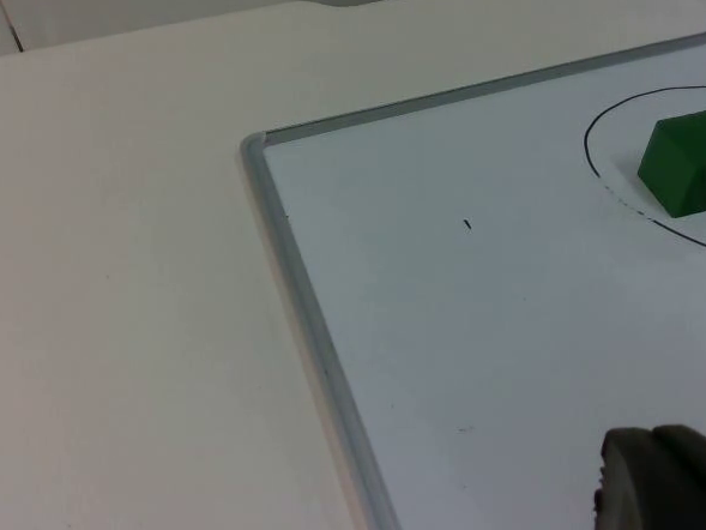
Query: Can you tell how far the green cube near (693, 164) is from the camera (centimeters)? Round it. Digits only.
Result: 48
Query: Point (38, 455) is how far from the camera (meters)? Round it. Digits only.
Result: 0.41
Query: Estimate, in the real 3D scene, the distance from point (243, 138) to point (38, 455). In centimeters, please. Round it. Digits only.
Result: 29
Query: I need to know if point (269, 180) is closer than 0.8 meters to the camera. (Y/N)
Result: Y
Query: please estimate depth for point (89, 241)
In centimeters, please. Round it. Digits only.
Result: 53
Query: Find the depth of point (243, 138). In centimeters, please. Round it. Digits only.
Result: 60
